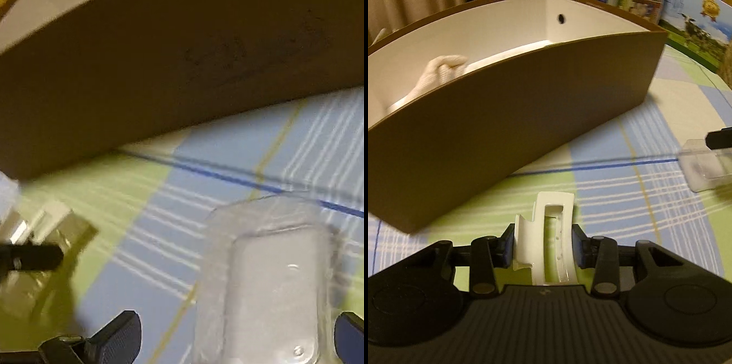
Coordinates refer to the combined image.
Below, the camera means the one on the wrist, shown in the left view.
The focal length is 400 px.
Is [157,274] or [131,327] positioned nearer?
[131,327]

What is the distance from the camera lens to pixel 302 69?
0.754 ft

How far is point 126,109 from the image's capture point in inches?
10.89

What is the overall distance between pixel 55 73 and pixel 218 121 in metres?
0.116

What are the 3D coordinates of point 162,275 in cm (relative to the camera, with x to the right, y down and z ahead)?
(-1.2, 5.3, 22.7)

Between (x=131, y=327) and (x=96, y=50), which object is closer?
(x=131, y=327)

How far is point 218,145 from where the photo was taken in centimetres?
26.4

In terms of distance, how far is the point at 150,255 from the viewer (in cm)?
24.0

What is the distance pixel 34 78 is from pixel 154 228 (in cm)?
13.0

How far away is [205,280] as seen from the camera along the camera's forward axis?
0.210 m

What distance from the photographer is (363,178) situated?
198 millimetres

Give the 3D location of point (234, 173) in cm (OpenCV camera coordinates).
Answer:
(3.2, -0.5, 24.3)

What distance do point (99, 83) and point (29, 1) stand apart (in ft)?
0.861

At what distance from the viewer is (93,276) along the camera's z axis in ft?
0.827

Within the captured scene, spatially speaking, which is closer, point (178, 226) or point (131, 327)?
point (131, 327)

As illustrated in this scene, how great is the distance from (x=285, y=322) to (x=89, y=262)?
0.141 metres

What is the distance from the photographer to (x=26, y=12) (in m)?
0.419

